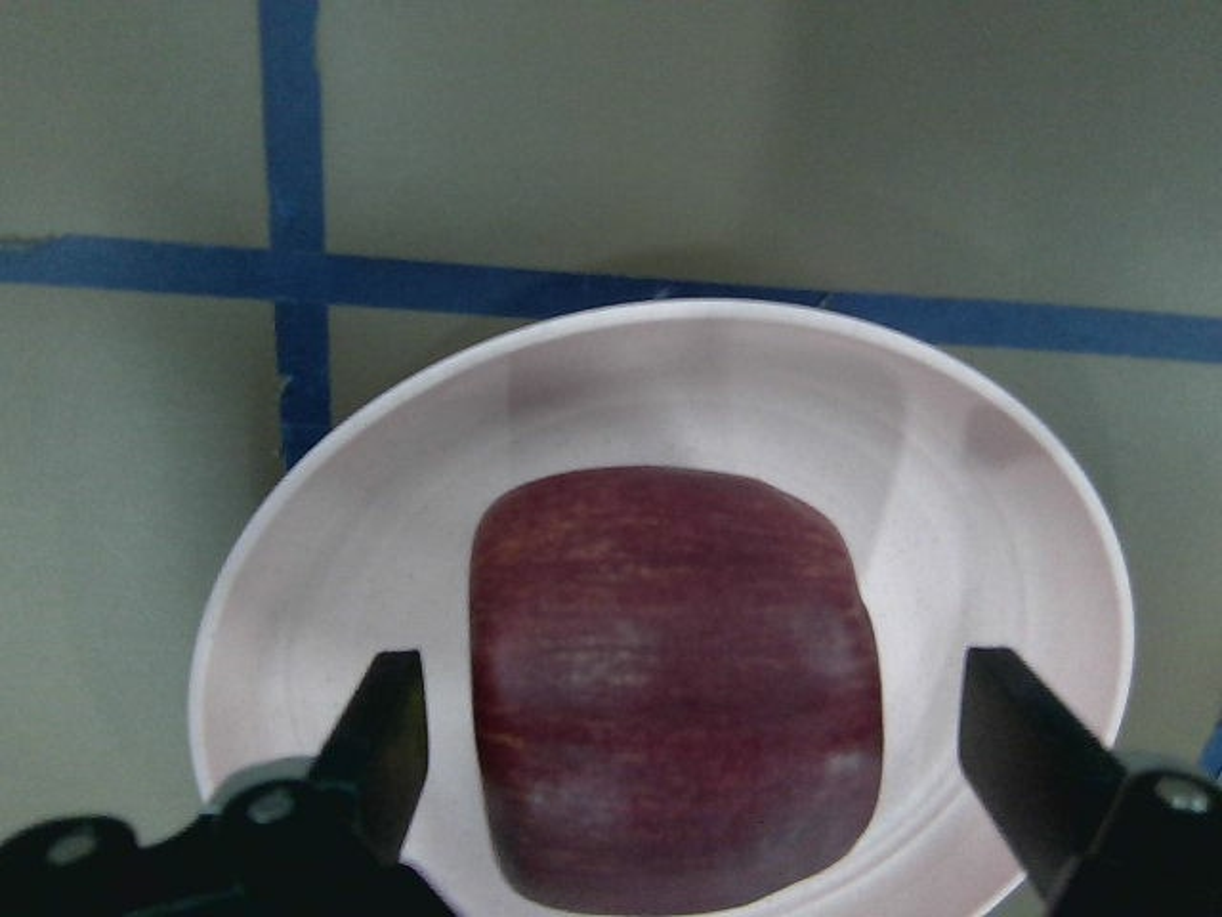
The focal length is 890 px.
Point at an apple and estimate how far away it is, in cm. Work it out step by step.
Position in the image: (676, 696)
Opposite edges: (475, 696), (879, 680)
Apparent span = sqrt((879 - 475)^2 + (696 - 680)^2) = 404 px
True span: about 6.0 cm
Distance = focal length * true span / apparent span = 890 * 6.0 / 404 = 13.2 cm
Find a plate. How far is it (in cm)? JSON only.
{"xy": [969, 516], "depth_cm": 19.3}
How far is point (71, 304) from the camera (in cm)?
16.9
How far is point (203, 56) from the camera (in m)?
0.153
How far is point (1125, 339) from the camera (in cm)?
19.1
